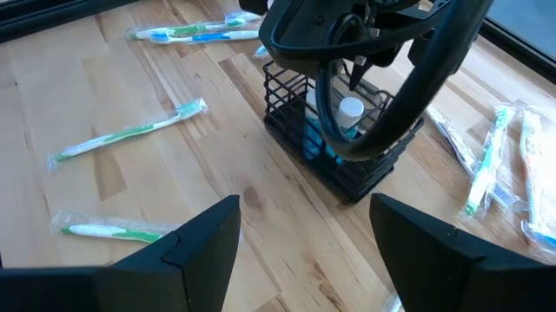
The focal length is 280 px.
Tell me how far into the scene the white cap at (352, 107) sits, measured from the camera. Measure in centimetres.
Roughly 26.1 centimetres.

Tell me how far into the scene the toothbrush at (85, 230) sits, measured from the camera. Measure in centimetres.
Roughly 29.5 centimetres.

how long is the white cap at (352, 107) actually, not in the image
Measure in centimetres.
My estimate is 2.8 centimetres.

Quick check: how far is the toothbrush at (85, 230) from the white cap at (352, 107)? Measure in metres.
Best guess: 0.302 metres.

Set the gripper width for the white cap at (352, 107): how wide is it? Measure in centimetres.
My estimate is 2.0 centimetres.

